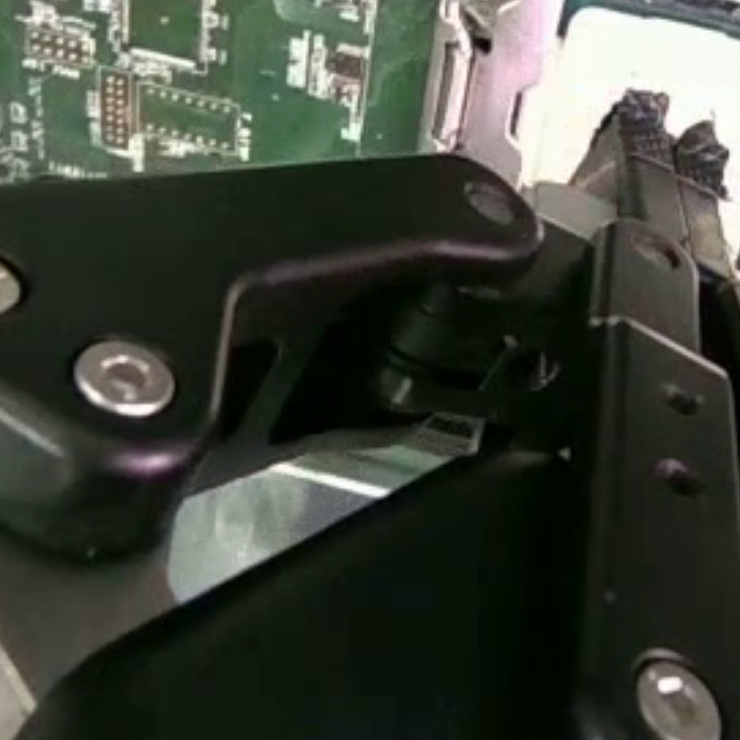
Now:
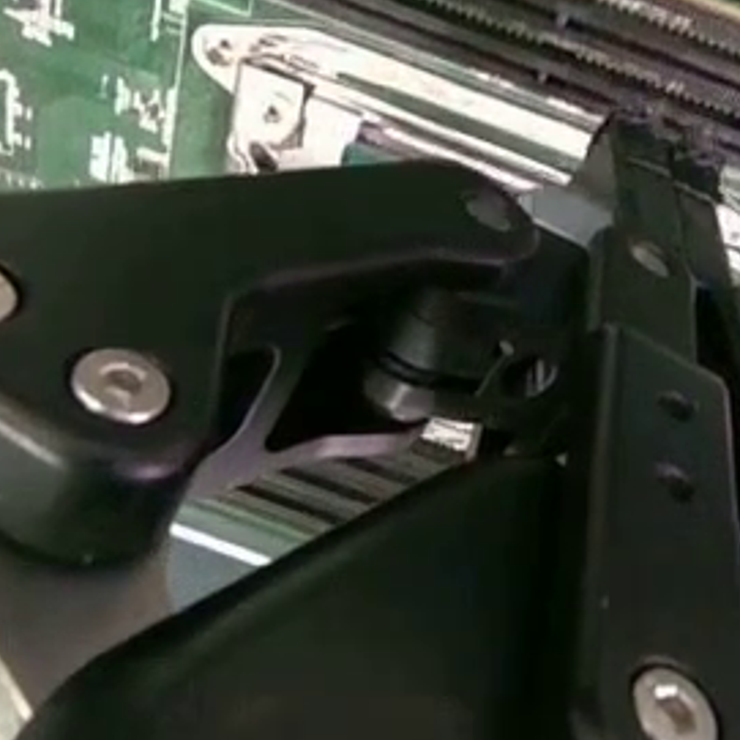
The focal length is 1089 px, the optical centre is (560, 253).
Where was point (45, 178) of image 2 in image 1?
[234, 105]
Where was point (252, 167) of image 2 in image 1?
[463, 37]
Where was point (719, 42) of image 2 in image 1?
out of view
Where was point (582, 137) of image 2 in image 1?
out of view
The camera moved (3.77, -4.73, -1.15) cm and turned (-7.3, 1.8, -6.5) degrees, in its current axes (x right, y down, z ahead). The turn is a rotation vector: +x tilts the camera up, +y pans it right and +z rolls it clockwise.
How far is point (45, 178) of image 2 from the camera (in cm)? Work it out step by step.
In image 1: (234, 105)
Lens distortion: small
Without the rotation = (234, 105) rotated by (7.3, -1.8, 6.5) degrees = (214, -81)
Shift in y = -81 − 178 = -259 px
Pixels from centre = -81 − 253 = -334 px
Depth = (focal length × move down − pixels from centre × move ahead) / shift = (1089 × (-4.73) − (-334) × (-1.15)) / (-259) = (-5150.97 − 384.1) / (-259) = -5535.07 / (-259) = 21.4 cm
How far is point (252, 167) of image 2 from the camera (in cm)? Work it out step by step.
In image 1: (463, 37)
Lens distortion: small
Without the rotation = (463, 37) rotated by (7.3, -1.8, 6.5) degrees = (459, -125)
Shift in y = -125 − 167 = -292 px
Pixels from centre = -125 − 253 = -378 px
Depth = (focal length × move down − pixels from centre × move ahead) / shift = (1089 × (-4.73) − (-378) × (-1.15)) / (-292) = (-5150.97 − 434.7) / (-292) = -5585.67 / (-292) = 19.1 cm
